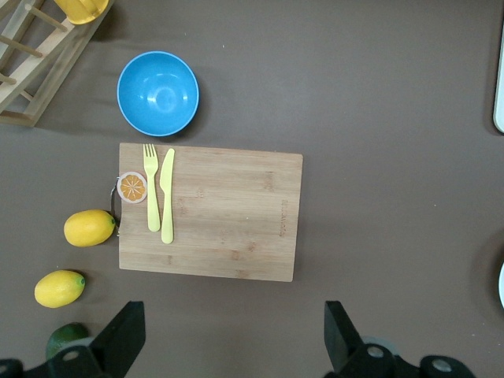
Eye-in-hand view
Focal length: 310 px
### What's the actual width across the orange at (131,184)?
A: 1cm B: 4cm C: 2cm D: 5cm
D: 5cm

